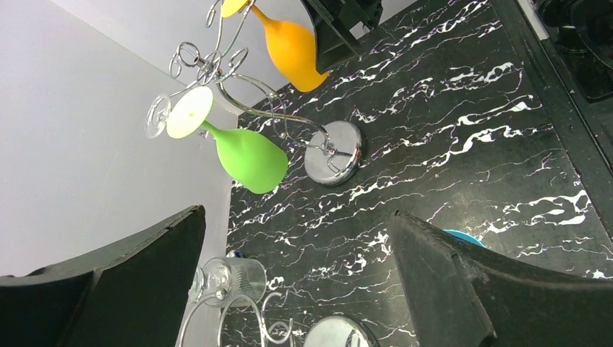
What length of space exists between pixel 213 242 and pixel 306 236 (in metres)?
0.278

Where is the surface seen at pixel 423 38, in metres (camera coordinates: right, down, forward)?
(0.248, -0.277, 0.623)

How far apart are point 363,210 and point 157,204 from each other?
46.3 cm

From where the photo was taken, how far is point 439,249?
0.096 m

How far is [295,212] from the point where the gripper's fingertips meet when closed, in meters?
0.538

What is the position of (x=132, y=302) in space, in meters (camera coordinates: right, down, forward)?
(-0.047, 0.035, 0.087)

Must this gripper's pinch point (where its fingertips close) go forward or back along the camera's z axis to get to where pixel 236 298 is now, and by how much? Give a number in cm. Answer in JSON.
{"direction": "forward", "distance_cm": 27.5}

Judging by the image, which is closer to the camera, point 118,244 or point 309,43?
point 118,244

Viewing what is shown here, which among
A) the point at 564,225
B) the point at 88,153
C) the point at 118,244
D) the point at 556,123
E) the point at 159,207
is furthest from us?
the point at 159,207

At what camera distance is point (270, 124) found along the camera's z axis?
34.08 inches

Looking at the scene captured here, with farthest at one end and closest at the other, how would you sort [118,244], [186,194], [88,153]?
1. [186,194]
2. [88,153]
3. [118,244]

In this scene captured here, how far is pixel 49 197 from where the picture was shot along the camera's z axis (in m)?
0.558

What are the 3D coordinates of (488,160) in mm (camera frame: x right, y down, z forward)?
(280, -23, 462)

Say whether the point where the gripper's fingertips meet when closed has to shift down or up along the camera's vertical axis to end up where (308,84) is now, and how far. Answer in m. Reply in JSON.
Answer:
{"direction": "up", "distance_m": 0.163}

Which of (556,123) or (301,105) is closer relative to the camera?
(556,123)

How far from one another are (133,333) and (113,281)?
0.020 metres

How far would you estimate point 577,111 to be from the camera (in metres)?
0.415

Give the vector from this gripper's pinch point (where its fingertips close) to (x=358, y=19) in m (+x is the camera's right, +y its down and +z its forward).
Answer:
(0.073, -0.207, 0.226)

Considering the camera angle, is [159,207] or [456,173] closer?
[456,173]

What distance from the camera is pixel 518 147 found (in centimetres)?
44.2

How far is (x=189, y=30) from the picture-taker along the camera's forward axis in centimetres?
73.1

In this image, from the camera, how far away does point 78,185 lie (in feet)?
1.968

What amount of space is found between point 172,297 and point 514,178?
47.1 centimetres

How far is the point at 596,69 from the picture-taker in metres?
0.408

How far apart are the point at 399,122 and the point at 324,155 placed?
16.4 cm

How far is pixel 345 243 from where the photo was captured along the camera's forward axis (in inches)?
22.55

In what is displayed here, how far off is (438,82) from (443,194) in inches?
8.54
